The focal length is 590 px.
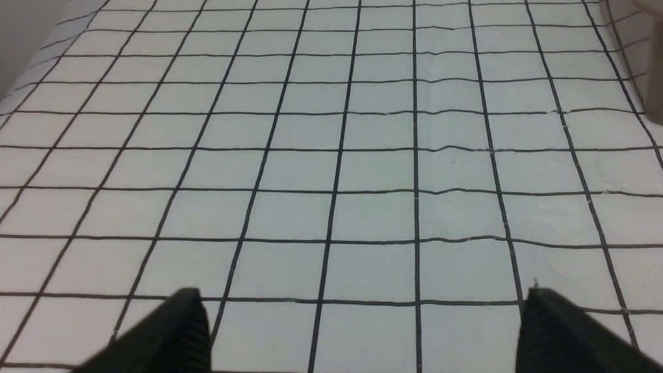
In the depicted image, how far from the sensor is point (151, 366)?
0.090 m

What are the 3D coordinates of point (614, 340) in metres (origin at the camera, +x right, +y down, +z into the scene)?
(0.045, 0.025, 0.093)

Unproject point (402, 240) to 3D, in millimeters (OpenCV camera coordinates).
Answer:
(38, 29, 310)

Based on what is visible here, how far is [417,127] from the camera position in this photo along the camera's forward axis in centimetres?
38.3

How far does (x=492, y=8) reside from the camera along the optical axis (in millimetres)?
497

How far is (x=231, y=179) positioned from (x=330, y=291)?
0.107 metres

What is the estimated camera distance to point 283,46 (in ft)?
1.554

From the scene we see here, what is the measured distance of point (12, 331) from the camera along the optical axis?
0.935 ft

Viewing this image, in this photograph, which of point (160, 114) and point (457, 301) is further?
point (160, 114)

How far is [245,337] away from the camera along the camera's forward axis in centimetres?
27.3

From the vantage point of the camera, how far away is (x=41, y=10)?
2.015ft

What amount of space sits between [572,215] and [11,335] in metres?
0.287

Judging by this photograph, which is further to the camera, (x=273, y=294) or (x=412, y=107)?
(x=412, y=107)

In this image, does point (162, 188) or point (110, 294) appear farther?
point (162, 188)

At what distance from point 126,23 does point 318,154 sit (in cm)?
25.9

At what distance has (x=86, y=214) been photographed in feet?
1.124

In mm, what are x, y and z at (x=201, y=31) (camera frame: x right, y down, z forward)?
(-109, -131, 501)

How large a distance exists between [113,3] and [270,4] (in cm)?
14.7

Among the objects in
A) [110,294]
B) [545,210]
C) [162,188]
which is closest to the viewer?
[110,294]

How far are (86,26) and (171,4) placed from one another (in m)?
0.076

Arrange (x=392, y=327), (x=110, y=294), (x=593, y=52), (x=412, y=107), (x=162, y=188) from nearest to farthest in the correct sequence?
1. (x=392, y=327)
2. (x=110, y=294)
3. (x=162, y=188)
4. (x=412, y=107)
5. (x=593, y=52)

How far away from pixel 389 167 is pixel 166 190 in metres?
0.134

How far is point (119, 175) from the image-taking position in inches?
14.43
